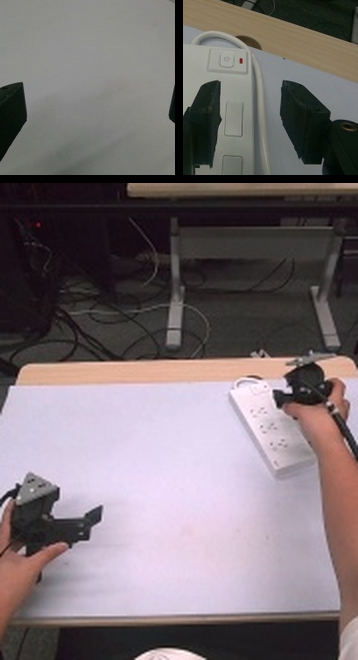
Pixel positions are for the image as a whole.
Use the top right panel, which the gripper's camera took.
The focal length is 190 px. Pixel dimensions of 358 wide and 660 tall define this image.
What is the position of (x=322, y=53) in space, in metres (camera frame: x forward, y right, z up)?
(0.286, 0.071, 0.048)

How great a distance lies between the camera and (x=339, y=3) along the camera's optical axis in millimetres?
1574

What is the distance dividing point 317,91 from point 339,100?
24 mm

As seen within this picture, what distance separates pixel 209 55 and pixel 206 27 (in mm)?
107

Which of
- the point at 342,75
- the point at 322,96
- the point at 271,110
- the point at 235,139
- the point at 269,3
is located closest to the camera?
the point at 235,139

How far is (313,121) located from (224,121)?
0.286 feet

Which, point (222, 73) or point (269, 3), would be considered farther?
point (269, 3)

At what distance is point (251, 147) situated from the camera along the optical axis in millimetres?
142

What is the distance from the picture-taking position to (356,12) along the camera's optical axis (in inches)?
59.02

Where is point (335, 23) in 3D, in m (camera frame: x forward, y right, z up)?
(1.417, 0.441, 0.442)

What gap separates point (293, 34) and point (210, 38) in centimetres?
13.1

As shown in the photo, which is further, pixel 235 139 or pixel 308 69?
pixel 308 69

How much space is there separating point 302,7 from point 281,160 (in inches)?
57.00

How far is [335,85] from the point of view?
22.8 cm

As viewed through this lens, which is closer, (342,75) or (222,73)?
(222,73)

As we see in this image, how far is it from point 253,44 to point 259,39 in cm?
1.4

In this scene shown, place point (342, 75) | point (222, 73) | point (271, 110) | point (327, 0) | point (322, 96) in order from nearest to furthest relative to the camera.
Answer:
1. point (222, 73)
2. point (271, 110)
3. point (322, 96)
4. point (342, 75)
5. point (327, 0)

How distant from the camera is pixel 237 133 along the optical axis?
0.475 feet

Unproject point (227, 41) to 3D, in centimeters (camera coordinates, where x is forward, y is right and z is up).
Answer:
(22.4, -5.2, 5.6)

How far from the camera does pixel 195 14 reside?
0.886 feet

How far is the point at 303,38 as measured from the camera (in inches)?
11.58

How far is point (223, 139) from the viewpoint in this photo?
13.9 cm

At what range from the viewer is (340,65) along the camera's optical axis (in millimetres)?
282
